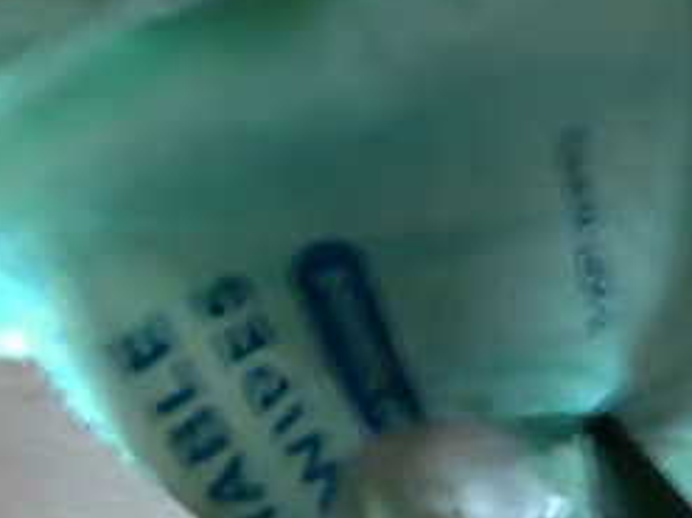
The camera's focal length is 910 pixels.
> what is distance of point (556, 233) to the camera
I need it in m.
Approximately 0.076 m
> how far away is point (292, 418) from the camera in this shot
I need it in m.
Approximately 0.075 m
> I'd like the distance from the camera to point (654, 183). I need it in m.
Approximately 0.077 m
